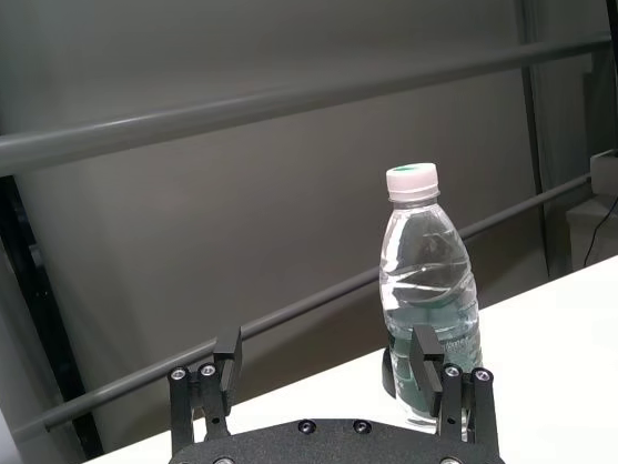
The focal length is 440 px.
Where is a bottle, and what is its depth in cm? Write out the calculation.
Location: (426, 281)
Edge pixels: (381, 301), (475, 287)
Apparent size = sqrt((475 - 381)**2 + (301 - 287)**2) = 95 px
Actual size ~ 5.8 cm
Depth = focal length * actual size / apparent size = 440 * 5.8 / 95 = 26.9 cm
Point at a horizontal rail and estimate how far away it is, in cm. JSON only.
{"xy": [30, 150], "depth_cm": 50.3}
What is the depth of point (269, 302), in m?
0.904
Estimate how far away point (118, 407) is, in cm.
81.9
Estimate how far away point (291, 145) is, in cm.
88.0
